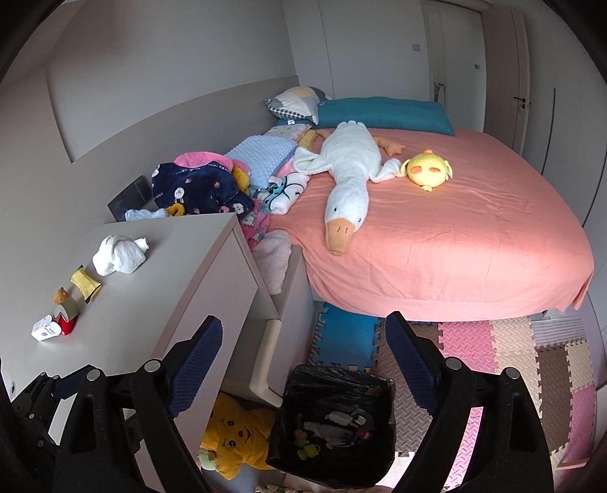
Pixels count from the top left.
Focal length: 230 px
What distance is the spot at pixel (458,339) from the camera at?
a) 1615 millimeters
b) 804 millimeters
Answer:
b) 804 millimeters
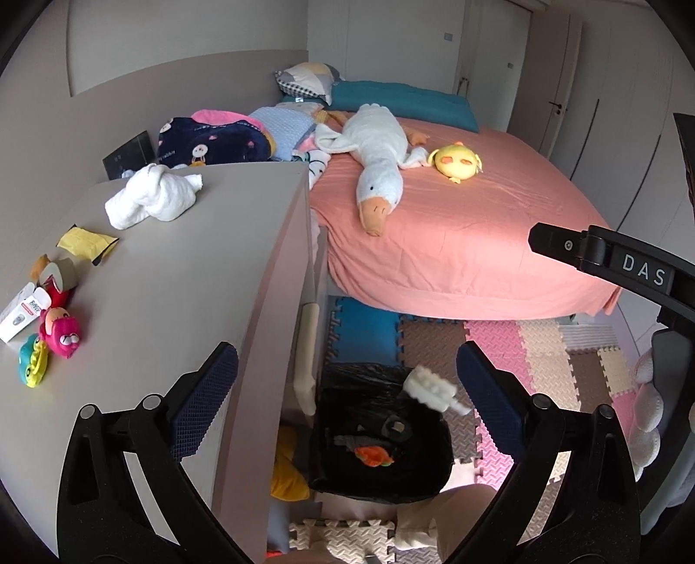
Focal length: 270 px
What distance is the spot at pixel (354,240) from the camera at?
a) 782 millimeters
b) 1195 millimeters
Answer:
a) 782 millimeters
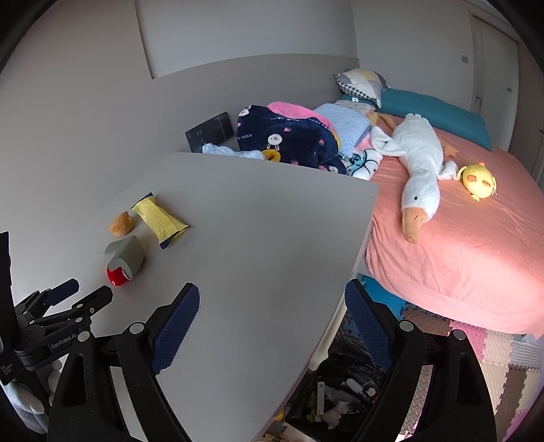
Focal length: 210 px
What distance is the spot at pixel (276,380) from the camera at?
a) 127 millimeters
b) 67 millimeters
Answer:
a) 127 millimeters
